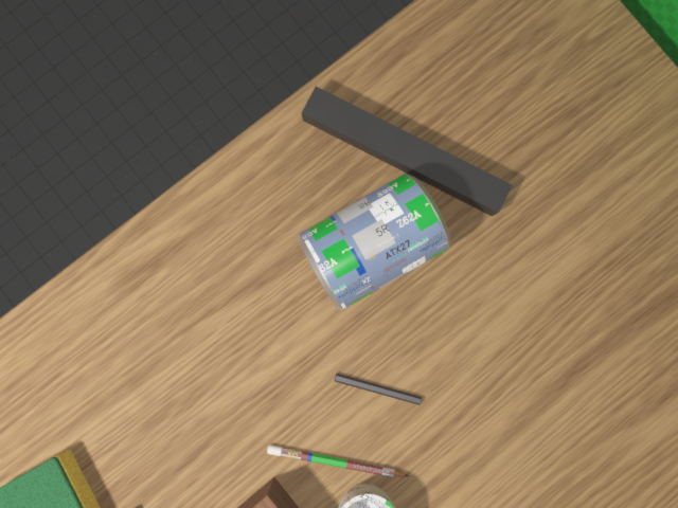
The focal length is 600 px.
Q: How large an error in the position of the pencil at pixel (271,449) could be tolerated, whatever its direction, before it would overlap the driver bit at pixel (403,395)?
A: 58 mm
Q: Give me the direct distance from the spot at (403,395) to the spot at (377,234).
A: 153 mm
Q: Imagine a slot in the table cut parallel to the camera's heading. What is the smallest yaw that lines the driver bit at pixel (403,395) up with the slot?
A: 75°
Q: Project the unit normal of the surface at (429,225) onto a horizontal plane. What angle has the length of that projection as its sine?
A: 21°
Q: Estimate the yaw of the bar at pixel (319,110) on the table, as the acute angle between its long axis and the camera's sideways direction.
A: 27°
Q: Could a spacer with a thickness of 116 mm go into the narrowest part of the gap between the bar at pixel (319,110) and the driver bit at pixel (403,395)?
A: yep
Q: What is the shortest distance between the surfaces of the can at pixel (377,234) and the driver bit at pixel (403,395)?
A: 62 mm
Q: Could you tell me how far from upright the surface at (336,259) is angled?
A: 90°
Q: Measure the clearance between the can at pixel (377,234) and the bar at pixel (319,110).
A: 12 mm
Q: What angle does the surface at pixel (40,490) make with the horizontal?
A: 0°
